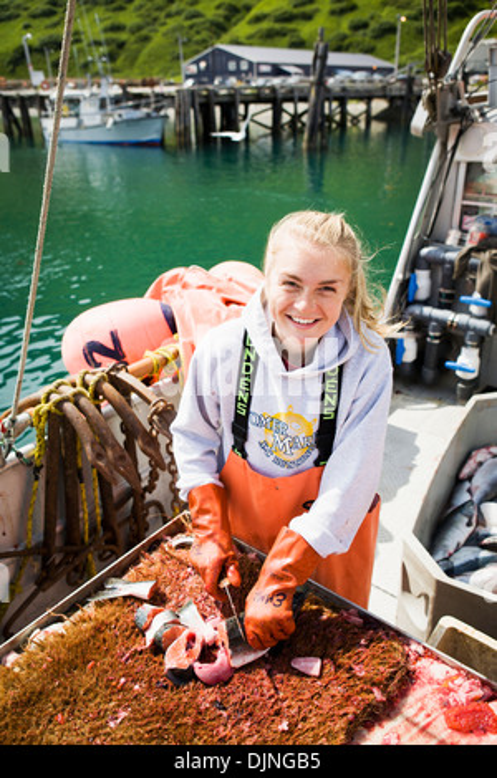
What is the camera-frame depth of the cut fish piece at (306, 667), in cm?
170.2
